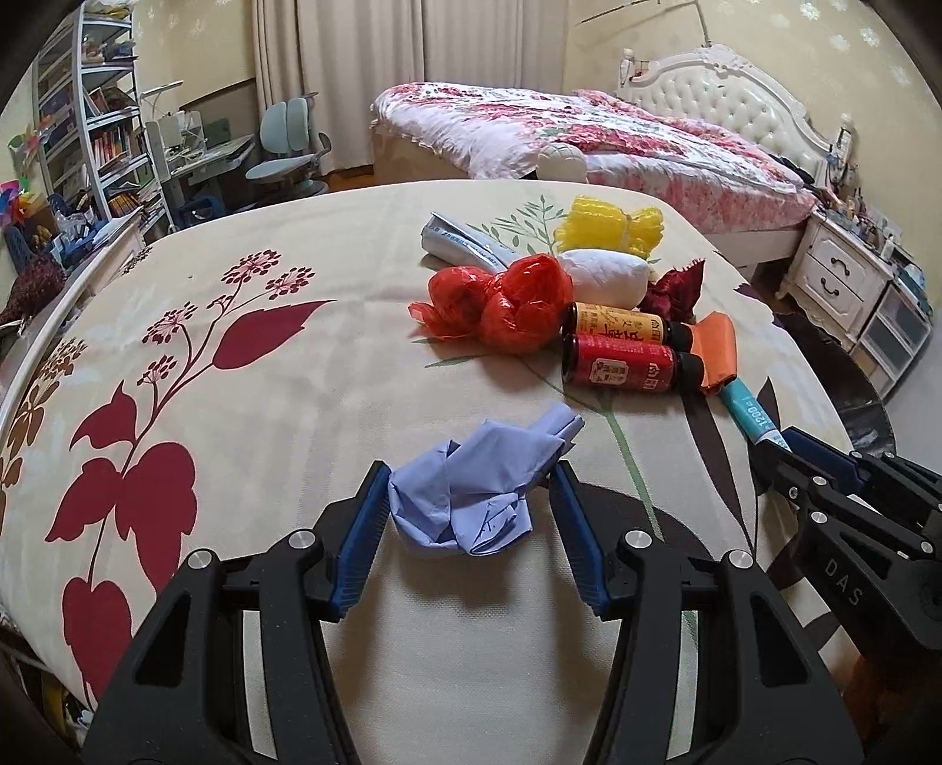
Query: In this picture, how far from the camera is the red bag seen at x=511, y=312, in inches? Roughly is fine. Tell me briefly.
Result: The red bag seen at x=511, y=312 appears at a camera distance of 6 inches.
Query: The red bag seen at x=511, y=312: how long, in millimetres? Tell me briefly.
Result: Along its longest axis, the red bag seen at x=511, y=312 measures 80 millimetres.
